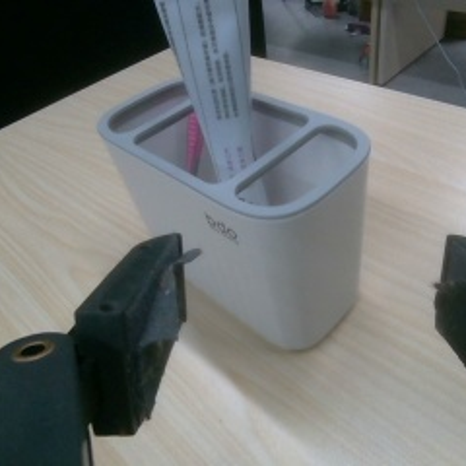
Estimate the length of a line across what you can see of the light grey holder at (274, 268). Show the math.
Real size: about 13.5 cm
Edge pixels: (133, 199), (361, 235)
Size in the image = sqrt((361 - 133)^2 + (235 - 199)^2) = 231 px
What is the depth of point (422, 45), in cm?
190.0
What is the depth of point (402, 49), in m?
1.810
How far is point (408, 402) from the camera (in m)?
0.223
